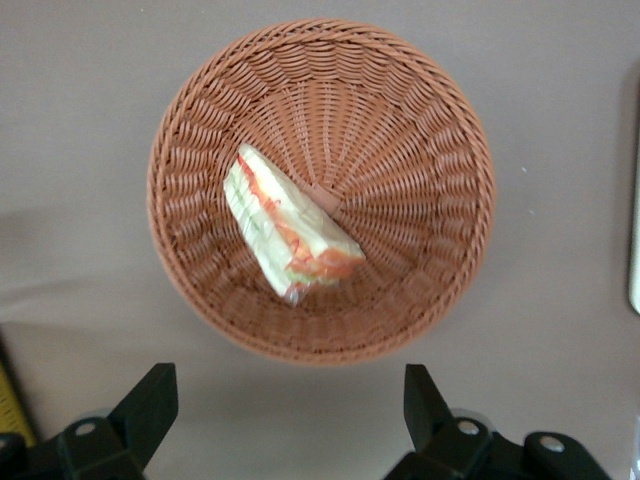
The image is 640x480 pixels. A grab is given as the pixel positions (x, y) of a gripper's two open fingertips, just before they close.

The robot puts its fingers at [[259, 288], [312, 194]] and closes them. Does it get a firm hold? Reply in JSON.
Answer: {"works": true}

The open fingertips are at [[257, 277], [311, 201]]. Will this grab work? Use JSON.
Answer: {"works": true}

